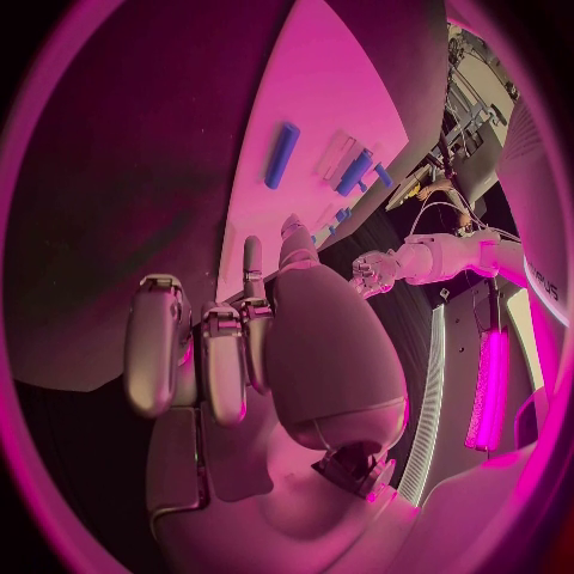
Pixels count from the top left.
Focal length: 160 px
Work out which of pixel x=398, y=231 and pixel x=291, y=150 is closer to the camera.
pixel x=291, y=150

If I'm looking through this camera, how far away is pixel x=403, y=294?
approximately 179.6 cm

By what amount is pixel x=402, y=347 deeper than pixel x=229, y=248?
approximately 128.1 cm

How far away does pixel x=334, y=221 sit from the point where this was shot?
approximately 40.2 cm

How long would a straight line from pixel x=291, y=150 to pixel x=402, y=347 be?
approximately 203.9 cm

